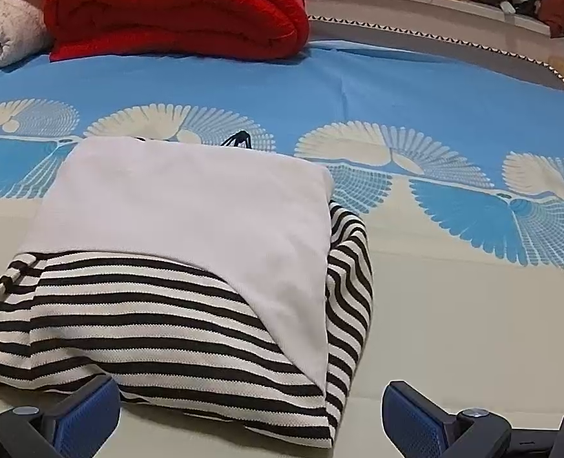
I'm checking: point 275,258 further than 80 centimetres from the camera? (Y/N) N
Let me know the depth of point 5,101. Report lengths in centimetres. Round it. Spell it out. seventy-nine centimetres
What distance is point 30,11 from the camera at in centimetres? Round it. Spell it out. ninety-five centimetres
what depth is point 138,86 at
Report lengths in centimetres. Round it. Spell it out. eighty-five centimetres
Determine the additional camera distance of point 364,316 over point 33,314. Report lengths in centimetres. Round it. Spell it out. eight centimetres
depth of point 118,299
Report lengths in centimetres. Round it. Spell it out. thirty-one centimetres
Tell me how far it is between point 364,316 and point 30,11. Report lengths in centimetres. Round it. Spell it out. one hundred five centimetres
